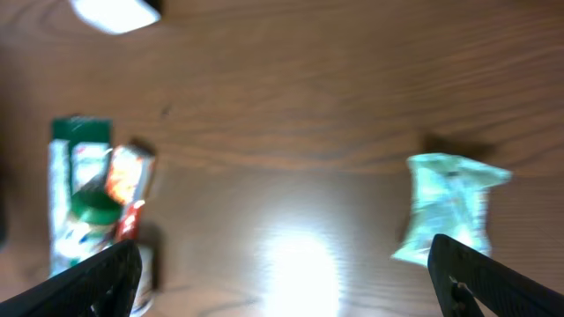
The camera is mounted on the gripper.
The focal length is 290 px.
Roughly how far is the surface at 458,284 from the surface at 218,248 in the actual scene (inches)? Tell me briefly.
The real-world distance between the surface at 458,284 and the surface at 218,248 is approximately 14.7 inches.
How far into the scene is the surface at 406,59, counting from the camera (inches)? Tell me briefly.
The distance between the lens and the surface at 406,59 is 12.0 inches.
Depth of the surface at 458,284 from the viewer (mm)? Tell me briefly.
From where the picture was taken, the surface at 458,284 is about 80 millimeters away.
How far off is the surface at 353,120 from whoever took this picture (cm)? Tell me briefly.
In this image, the depth of the surface at 353,120 is roughly 33.1 centimeters.
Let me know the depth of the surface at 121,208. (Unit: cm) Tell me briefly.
The depth of the surface at 121,208 is 43.4 centimeters.
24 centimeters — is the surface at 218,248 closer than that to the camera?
no
